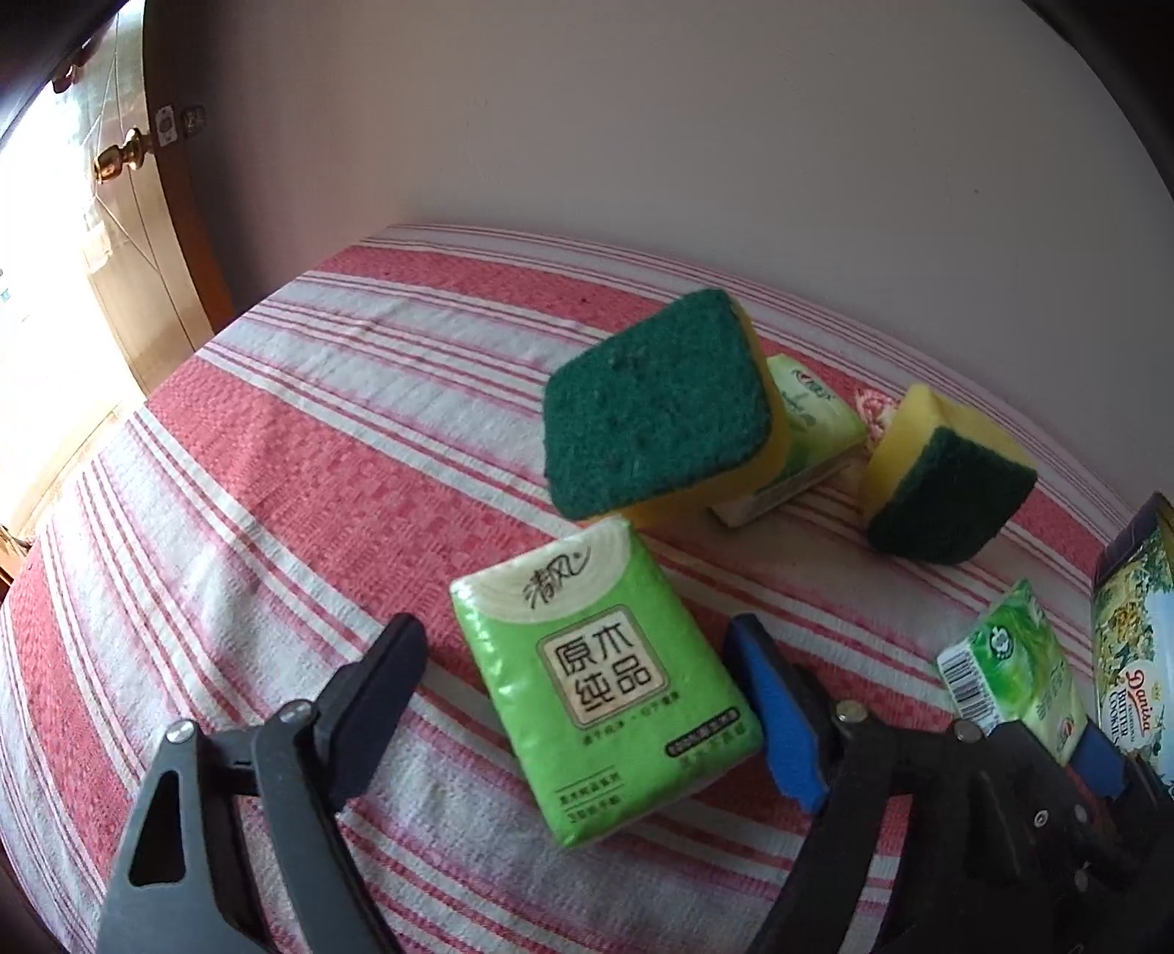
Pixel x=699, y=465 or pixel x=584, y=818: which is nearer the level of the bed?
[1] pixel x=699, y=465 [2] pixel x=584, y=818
[2]

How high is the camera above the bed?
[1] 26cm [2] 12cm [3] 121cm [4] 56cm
[2]

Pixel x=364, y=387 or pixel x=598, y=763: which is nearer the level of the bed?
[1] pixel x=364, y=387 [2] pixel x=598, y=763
[1]

